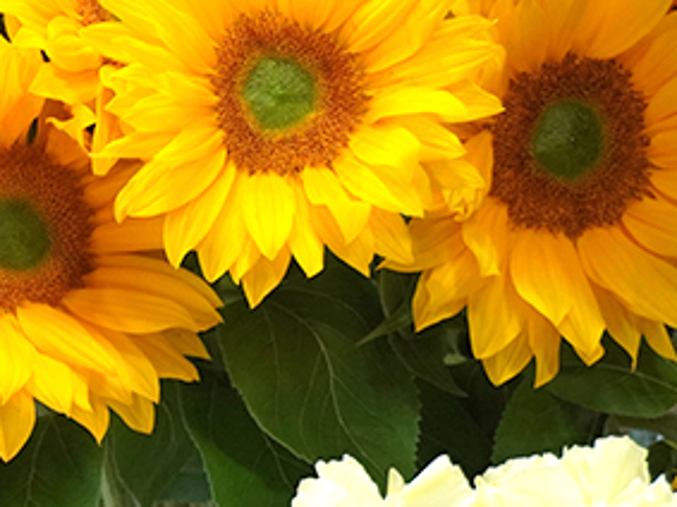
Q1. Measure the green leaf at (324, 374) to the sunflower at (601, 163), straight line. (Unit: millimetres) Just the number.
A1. 110

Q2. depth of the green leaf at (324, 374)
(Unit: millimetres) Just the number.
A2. 887

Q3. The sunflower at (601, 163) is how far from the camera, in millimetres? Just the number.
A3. 885

